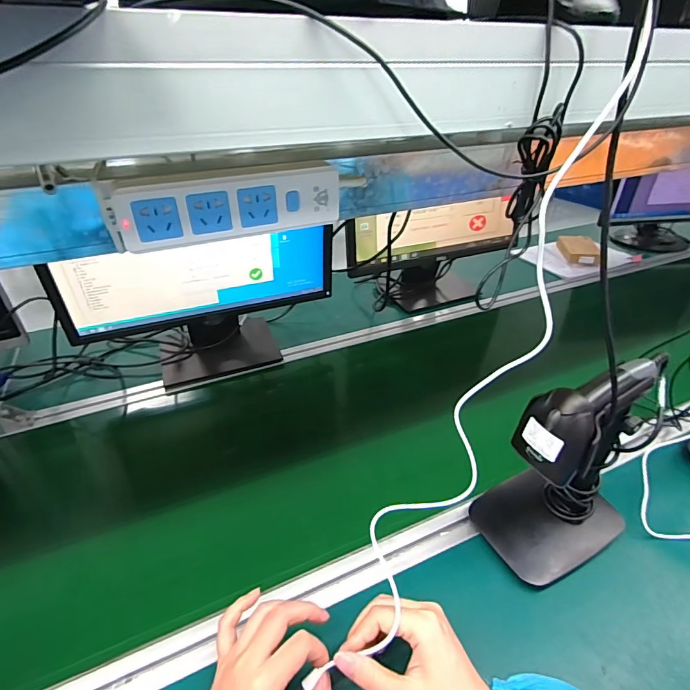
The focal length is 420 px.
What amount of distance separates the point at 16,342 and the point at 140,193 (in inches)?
25.78

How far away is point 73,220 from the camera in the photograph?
0.35 meters

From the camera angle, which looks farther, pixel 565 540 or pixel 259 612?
pixel 565 540

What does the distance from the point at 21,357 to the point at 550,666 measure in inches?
41.85

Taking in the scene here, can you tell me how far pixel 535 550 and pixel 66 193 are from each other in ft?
1.95

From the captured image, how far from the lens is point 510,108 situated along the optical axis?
0.29 meters

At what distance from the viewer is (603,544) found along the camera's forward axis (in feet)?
1.67

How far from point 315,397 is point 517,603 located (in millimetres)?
663

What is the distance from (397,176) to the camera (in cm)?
45.7

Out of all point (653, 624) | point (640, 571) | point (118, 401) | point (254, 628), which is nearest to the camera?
point (254, 628)

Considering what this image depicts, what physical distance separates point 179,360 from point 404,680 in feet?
2.21

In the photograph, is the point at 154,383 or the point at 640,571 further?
the point at 154,383

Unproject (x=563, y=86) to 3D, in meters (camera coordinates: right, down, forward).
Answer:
(0.152, -0.180, 0.294)

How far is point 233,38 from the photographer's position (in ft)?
0.68

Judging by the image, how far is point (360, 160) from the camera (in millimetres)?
429

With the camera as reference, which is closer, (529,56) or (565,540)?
(529,56)

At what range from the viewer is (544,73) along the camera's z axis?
282 millimetres

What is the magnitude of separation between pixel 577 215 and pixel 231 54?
1.48 m

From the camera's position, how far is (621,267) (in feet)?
4.24

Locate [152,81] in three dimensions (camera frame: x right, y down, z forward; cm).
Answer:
(-9.2, -12.6, 20.2)

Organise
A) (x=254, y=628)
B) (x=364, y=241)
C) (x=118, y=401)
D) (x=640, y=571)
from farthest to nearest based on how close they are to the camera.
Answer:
(x=364, y=241) → (x=118, y=401) → (x=640, y=571) → (x=254, y=628)

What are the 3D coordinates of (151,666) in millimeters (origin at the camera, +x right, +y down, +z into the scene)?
(-199, 331, 436)

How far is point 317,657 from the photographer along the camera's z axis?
36.1 centimetres
